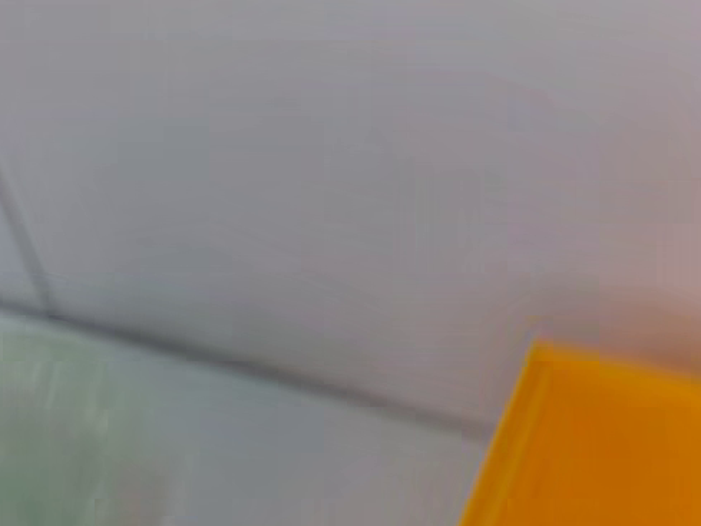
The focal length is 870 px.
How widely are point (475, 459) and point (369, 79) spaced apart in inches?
7.98

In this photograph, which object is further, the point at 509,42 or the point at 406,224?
the point at 406,224

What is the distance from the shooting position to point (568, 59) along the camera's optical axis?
1.053 feet

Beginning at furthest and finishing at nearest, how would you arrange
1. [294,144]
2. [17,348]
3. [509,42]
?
[17,348]
[294,144]
[509,42]

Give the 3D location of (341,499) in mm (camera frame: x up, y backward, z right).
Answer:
(-119, -432, -4)

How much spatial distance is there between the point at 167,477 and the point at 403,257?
17.4cm

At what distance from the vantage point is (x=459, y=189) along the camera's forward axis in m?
0.376

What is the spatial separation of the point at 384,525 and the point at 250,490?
7.4 cm

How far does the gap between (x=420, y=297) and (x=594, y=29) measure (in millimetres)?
159

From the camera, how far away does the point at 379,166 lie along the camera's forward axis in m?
0.386

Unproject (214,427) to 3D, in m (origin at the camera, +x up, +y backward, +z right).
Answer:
(-0.092, -0.479, -0.076)

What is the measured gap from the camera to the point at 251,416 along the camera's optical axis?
483 millimetres

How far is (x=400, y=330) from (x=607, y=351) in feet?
0.335

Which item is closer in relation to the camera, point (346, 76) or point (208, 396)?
point (346, 76)

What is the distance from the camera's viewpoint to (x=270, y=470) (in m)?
0.452

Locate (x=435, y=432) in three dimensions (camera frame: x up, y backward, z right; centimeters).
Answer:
(-9.0, -45.9, 4.5)

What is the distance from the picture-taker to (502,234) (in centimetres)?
38.1

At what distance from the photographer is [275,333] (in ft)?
1.607

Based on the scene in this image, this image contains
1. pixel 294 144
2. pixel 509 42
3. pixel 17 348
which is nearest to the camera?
pixel 509 42

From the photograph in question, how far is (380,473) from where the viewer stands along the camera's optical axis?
441mm

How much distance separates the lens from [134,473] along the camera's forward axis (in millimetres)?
456

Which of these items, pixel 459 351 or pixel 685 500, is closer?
pixel 685 500

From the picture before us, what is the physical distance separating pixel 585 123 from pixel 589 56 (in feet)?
0.089
